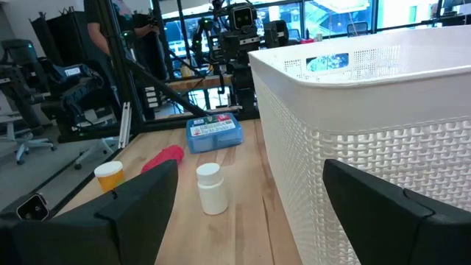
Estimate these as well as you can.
1. If a robot correctly reported which side of the white cap at [110, 168] the white bottle at [213, 196] is on, what did it report, left or right? Format: JSON
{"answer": "right"}
2. For an arm entering from the right edge of the camera's view, which of the white bottle at [213, 196] or the white cap at [110, 168] is first in line? Format: JSON
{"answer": "the white bottle"}
3. Once the photo is flipped top to bottom, which side of the frame holds the white basket at [375, 114], right or left? Format: JSON
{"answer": "right"}
